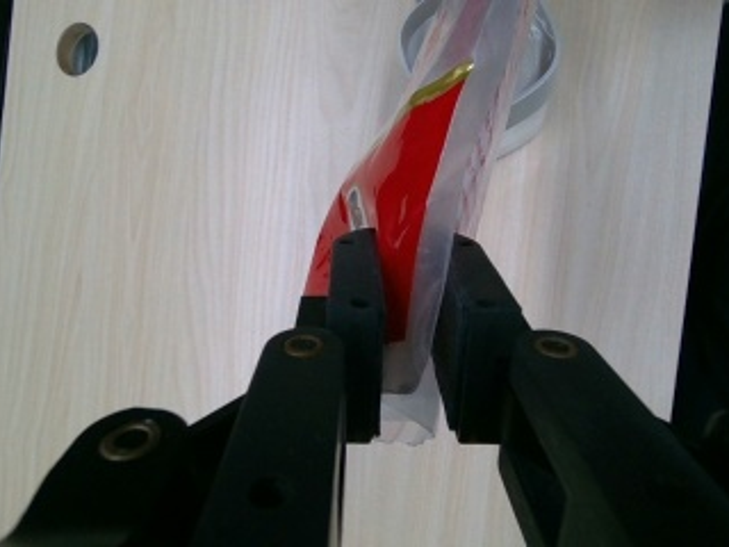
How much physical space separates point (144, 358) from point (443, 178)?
1.326ft

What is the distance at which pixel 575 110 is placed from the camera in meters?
0.334

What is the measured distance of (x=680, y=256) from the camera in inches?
12.41

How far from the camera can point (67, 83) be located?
460mm

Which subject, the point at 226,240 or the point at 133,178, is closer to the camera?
the point at 226,240

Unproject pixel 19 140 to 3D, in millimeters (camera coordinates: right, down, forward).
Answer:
(-333, -129, 476)

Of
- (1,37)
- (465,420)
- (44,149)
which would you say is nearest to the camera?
(465,420)

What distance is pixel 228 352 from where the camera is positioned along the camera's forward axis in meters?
0.407

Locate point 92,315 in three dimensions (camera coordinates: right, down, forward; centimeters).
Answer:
(-24.7, 3.8, 44.9)

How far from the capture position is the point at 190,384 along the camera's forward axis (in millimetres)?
418

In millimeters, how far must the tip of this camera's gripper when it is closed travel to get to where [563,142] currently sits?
273

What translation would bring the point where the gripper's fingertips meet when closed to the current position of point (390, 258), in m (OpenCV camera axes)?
(-0.005, -0.011, -0.011)

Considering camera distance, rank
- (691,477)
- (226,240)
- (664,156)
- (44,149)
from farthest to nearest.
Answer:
(44,149) > (226,240) > (664,156) > (691,477)

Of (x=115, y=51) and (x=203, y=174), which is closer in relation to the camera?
(x=203, y=174)

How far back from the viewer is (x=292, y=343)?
3.07 inches

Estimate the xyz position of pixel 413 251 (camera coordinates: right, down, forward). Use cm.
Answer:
(1.0, -0.4, 9.8)

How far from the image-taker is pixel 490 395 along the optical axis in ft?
0.278

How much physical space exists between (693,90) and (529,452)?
0.334m

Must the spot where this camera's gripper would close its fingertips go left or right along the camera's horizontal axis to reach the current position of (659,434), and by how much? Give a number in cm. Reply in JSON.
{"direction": "right", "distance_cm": 2.4}

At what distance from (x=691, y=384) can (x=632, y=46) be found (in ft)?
0.845

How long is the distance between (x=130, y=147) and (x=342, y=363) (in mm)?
438

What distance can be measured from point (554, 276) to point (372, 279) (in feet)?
0.906

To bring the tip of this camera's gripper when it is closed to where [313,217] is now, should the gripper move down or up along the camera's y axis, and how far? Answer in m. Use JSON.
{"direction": "up", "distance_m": 0.051}

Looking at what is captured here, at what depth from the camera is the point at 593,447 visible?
56 millimetres

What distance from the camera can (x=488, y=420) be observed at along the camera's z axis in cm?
8.6

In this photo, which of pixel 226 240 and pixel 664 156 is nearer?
pixel 664 156

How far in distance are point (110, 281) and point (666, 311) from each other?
17.39 inches
